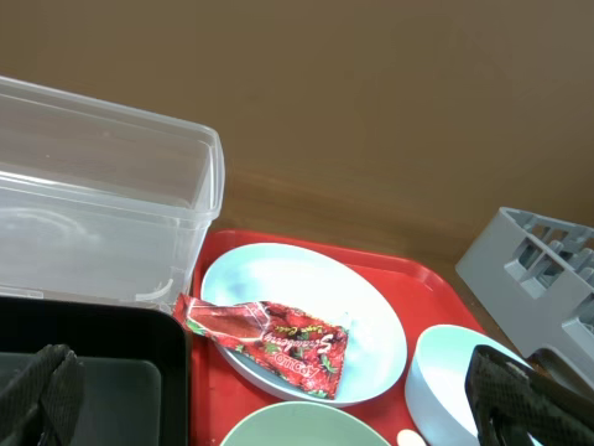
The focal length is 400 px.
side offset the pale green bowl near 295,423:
Right by 1.3 centimeters.
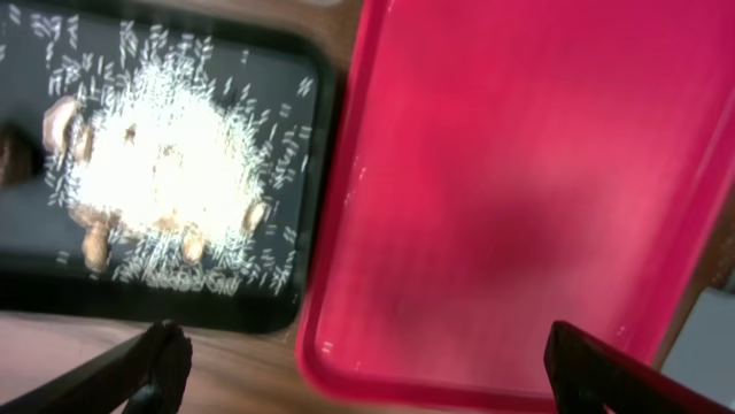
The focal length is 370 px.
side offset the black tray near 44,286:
Left by 21.2 centimeters.
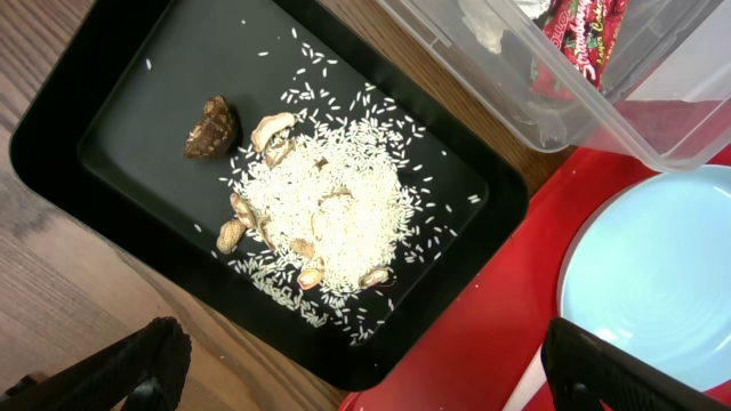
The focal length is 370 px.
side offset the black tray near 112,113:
Left by 16.9 centimeters.
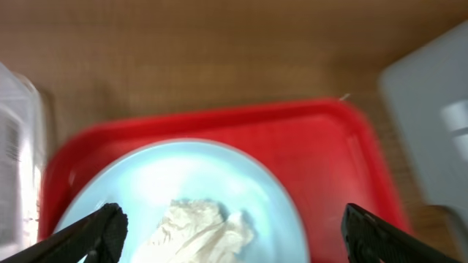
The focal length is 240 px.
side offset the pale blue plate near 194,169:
Left by 3.4 centimeters.
